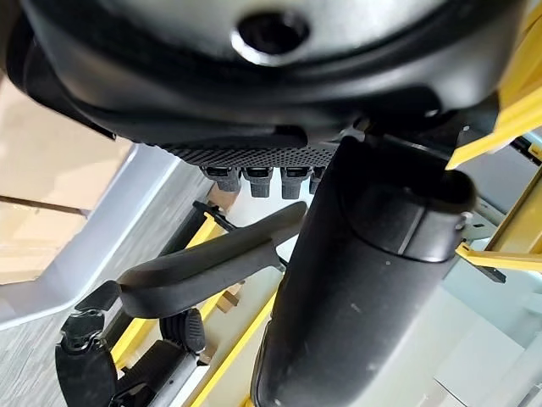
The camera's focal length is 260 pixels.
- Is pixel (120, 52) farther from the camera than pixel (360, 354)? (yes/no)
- no
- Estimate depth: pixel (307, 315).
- 0.071 meters
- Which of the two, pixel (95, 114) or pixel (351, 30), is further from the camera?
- pixel (95, 114)
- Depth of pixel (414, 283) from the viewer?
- 0.057 meters
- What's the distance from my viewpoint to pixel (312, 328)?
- 0.072 meters
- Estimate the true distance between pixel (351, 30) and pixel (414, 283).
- 0.050 meters
